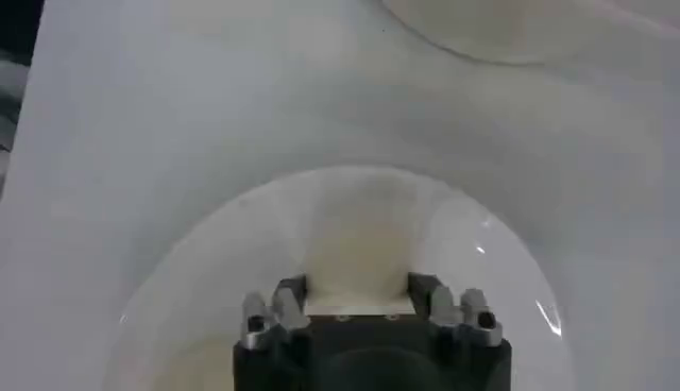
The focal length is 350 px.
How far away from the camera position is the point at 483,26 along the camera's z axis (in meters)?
0.255

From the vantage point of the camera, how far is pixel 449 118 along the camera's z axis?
0.851ft

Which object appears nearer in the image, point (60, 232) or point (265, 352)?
point (265, 352)

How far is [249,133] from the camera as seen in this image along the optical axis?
23.4cm

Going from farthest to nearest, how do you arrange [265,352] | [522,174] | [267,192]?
[522,174], [267,192], [265,352]

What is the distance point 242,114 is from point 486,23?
0.624 ft

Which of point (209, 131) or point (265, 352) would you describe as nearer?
point (265, 352)

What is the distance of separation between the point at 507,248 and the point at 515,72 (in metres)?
0.139

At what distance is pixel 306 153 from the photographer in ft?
0.787

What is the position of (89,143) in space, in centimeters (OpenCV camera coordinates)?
(-16.0, -3.6, 21.6)

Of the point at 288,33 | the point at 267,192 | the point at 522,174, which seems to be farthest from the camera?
the point at 522,174

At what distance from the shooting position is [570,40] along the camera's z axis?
273mm

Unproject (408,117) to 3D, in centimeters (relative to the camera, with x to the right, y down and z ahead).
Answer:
(4.8, -6.1, 25.4)

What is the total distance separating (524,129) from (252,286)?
0.767ft

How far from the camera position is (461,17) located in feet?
0.827

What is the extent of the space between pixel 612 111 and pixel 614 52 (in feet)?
0.164

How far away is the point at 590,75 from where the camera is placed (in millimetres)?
282

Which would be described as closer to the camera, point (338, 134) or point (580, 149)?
point (338, 134)

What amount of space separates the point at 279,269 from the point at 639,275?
0.292m

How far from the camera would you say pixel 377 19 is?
25.2 cm

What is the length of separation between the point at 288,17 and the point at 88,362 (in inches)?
10.20

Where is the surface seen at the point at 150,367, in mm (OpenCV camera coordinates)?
(-115, 100, 205)

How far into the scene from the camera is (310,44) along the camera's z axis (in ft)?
0.798
